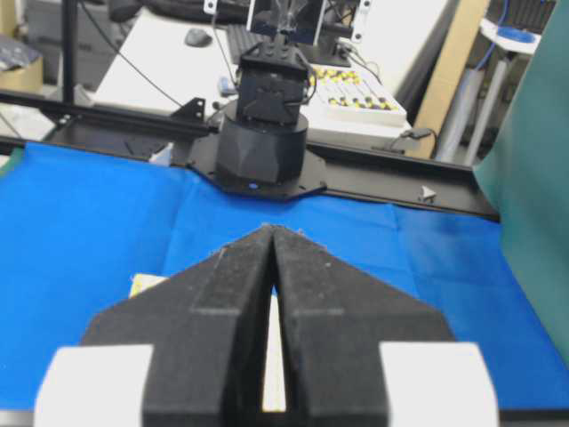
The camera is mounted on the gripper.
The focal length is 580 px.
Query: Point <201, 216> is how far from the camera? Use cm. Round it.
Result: 72 cm.
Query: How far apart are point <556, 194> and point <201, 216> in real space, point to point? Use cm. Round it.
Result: Just about 42 cm.
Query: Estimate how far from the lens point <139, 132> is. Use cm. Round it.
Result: Depth: 92 cm.
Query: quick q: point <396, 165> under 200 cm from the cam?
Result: yep
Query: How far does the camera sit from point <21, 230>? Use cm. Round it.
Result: About 64 cm.
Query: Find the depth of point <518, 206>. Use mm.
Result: Somewhere near 741 mm.
